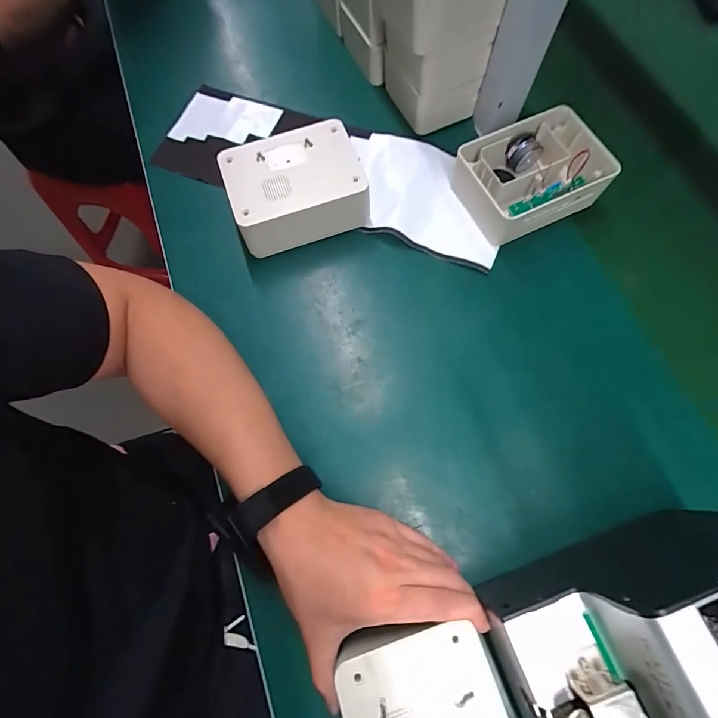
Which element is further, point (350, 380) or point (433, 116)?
point (433, 116)

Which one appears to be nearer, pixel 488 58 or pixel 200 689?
pixel 200 689

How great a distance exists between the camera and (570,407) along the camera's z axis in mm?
397

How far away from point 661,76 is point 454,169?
1.016ft

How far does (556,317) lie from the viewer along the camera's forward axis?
1.357 ft

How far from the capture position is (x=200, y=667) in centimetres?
37.4

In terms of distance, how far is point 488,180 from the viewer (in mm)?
427

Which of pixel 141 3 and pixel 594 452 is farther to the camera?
pixel 141 3

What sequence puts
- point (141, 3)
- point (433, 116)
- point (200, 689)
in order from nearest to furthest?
point (200, 689), point (433, 116), point (141, 3)

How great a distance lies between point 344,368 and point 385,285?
10.0 cm

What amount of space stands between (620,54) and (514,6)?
0.163 meters

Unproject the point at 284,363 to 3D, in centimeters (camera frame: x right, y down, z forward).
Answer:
(-7.6, 0.5, 39.1)

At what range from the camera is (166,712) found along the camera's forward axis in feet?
1.095

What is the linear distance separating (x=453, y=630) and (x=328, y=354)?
24.9 centimetres

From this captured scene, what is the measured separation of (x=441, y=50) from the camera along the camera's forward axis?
39.3cm

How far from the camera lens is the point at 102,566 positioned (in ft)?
1.044

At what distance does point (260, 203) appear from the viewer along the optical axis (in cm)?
38.8

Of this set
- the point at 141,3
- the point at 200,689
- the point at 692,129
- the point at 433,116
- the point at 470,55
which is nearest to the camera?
the point at 200,689

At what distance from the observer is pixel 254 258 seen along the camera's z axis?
1.389 ft

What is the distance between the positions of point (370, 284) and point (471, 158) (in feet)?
0.575

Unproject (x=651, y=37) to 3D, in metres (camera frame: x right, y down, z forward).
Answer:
(0.346, -0.380, 0.456)

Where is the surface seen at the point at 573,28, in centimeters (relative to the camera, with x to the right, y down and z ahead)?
(21.0, -32.4, 37.8)

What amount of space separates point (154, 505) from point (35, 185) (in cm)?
83.4
